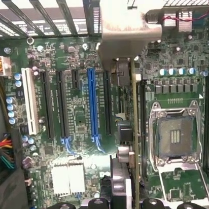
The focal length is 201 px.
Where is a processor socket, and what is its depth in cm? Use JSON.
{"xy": [175, 134], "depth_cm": 28.8}
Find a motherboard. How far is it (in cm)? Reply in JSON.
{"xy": [76, 76], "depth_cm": 25.6}
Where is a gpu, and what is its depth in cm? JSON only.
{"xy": [122, 177], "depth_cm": 12.4}
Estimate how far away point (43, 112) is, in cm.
26.9
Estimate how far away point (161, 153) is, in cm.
28.9
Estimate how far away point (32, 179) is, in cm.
28.4
